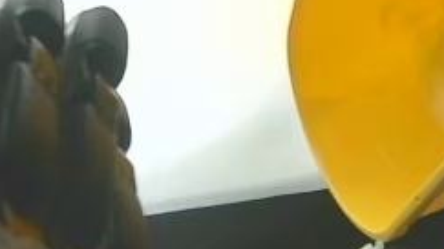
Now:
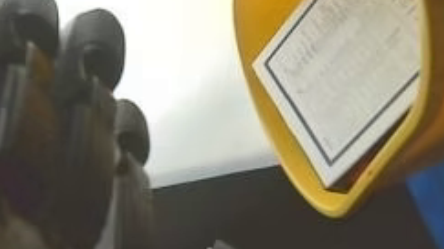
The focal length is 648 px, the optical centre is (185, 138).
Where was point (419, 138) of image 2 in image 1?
out of view
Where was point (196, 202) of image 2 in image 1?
[244, 225]
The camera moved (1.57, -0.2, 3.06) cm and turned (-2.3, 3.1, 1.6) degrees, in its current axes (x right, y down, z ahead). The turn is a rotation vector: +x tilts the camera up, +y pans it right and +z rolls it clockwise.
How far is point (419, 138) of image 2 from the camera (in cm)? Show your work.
Match in image 1: out of view, so can't triangulate
Depth ≈ 28.6 cm
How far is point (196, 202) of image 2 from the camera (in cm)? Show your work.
Match in image 1: (244, 225)
Lens distortion: small
Without the rotation = (244, 225) rotated by (2.3, -3.1, -1.6) degrees = (211, 197)
Disparity in x = 211 - 196 = 15 px
Pixels from centre = 211 - 185 = 26 px
Depth = (focal length * move right - pixels from centre * move ahead) / disparity = (648 * 1.57 - 26 * 3.06) / 15 = (1017.36 - 79.56) / 15 = 937.8 / 15 = 62.5 cm
